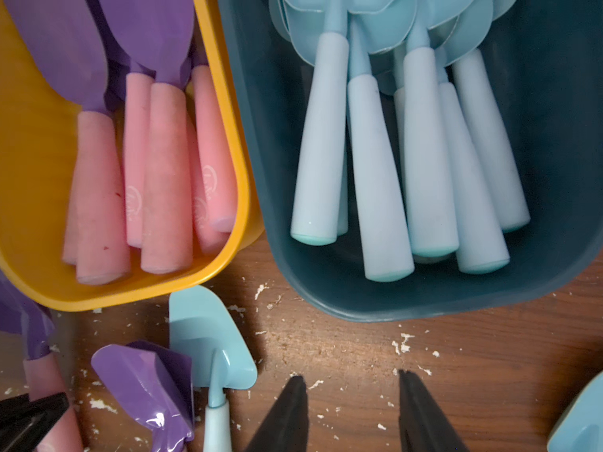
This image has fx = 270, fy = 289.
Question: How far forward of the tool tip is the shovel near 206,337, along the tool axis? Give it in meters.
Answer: 0.10 m.

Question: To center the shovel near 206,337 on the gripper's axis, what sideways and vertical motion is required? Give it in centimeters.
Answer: 11 cm left, then 8 cm down.

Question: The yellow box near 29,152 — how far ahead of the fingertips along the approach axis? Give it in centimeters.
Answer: 14 cm.

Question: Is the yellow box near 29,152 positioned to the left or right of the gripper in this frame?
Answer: Left.

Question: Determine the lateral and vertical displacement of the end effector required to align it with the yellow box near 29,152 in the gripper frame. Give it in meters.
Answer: 0.23 m left, then 0.05 m up.

